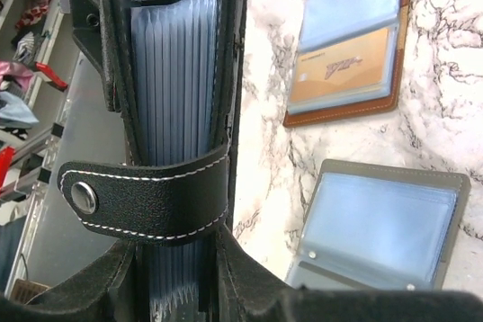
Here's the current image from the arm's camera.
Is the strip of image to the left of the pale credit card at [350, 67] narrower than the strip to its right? No
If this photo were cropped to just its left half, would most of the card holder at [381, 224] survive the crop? No
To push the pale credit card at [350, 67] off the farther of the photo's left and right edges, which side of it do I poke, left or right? Right
